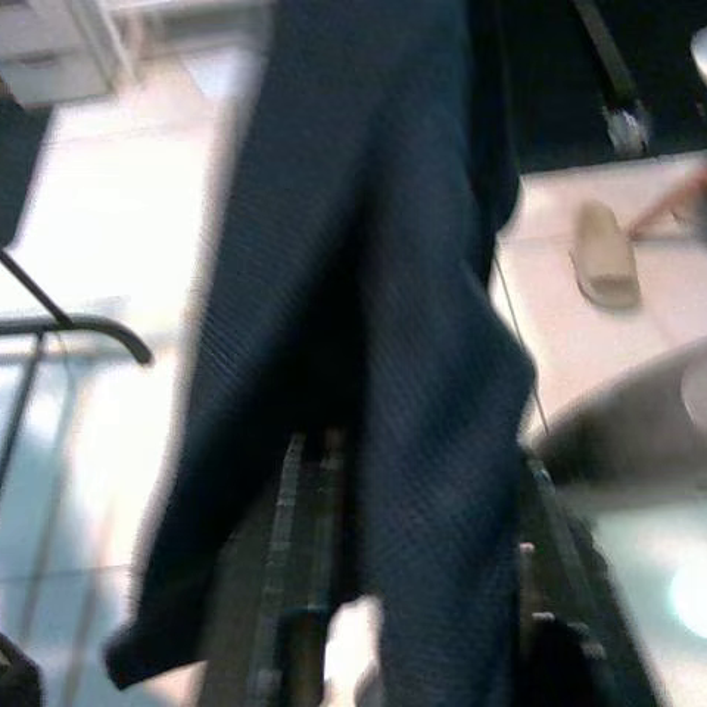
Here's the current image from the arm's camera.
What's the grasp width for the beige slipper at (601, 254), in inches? Maybe 3.9 in.
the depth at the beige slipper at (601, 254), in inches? Its depth is about 42.7 in.
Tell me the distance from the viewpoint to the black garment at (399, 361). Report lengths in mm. It's 73 mm away.
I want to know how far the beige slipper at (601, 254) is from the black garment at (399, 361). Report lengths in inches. Around 43.9 in.
